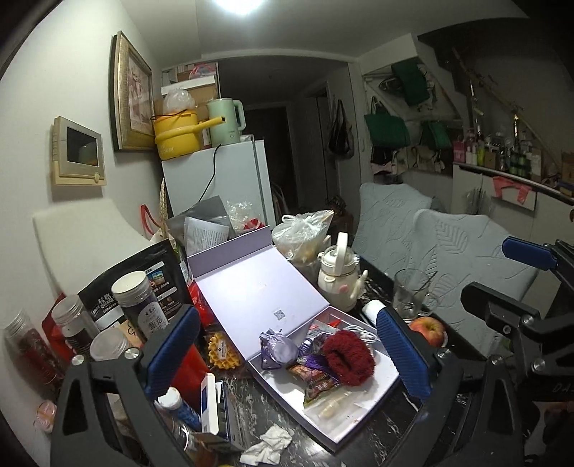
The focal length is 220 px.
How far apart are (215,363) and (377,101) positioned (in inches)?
90.88

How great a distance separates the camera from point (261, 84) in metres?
2.241

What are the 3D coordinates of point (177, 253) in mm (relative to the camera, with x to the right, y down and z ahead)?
(-328, 32, 605)

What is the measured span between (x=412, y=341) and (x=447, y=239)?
62.2 centimetres

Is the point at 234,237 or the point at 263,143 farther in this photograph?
the point at 263,143

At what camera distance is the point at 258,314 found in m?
0.430

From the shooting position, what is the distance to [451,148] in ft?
5.908

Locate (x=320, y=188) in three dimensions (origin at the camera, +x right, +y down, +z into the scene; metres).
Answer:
(0.544, -0.855, 3.349)

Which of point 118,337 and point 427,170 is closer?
point 118,337

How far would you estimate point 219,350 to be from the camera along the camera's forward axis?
1.304 ft

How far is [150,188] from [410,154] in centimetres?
238.4

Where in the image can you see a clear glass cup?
[409,293]

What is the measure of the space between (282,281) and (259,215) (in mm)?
674

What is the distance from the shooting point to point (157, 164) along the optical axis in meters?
1.009

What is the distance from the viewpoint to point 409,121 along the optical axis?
183.7 centimetres

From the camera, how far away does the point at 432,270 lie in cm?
55.6

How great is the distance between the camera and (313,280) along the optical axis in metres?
0.610

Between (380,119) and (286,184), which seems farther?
(286,184)
